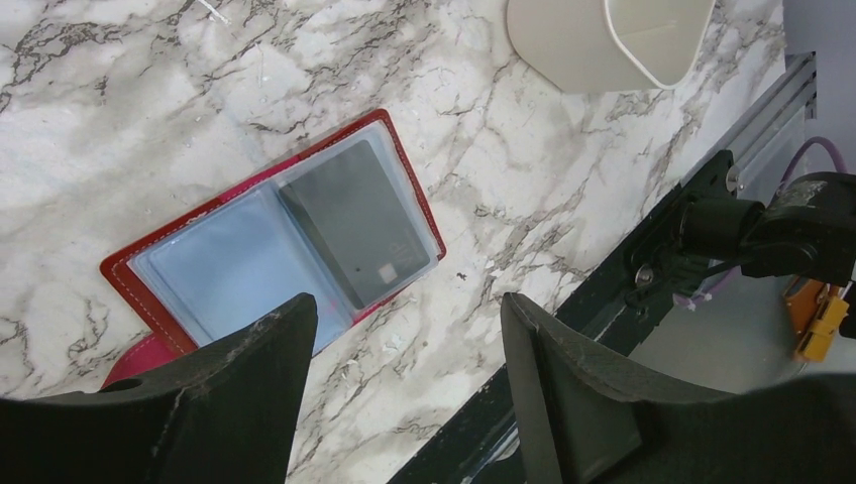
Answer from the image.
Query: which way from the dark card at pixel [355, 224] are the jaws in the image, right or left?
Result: right
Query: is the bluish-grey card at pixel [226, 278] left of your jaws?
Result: yes
